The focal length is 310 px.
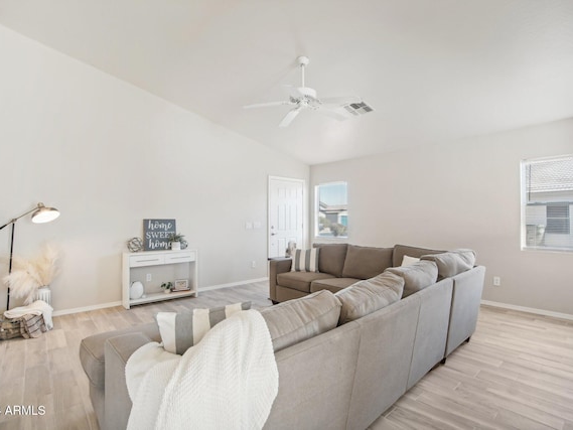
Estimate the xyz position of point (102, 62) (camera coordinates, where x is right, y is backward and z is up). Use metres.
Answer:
(-2.41, -4.14, 1.99)

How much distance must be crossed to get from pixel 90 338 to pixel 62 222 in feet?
9.72

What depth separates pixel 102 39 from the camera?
364 centimetres

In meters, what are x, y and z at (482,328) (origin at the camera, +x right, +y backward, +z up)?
(2.23, -3.46, -1.29)

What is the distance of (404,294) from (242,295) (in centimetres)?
333

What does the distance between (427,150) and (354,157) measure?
144 centimetres

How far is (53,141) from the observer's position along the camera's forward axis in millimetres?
4069

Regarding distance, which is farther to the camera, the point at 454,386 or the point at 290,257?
the point at 290,257

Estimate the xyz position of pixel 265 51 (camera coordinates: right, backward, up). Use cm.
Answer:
(-22, -330, 173)

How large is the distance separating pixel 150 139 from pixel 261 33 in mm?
2608

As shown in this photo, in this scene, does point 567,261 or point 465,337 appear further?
point 567,261

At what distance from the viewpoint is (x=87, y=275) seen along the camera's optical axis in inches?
169

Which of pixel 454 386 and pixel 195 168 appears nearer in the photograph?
pixel 454 386

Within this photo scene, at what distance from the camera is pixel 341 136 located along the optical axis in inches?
205

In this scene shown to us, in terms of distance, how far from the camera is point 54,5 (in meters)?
3.23

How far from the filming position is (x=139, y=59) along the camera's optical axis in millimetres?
3909

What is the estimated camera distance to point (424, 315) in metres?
2.15

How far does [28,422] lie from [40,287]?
2355 millimetres

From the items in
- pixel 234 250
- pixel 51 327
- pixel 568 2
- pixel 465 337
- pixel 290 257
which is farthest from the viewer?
pixel 234 250

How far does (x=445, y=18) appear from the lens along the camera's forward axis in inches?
97.1

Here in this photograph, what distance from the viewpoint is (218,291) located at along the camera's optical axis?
5.30 m

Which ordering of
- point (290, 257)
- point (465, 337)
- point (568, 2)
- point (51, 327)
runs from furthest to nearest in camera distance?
point (290, 257), point (51, 327), point (465, 337), point (568, 2)

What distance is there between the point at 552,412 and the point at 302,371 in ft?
6.30
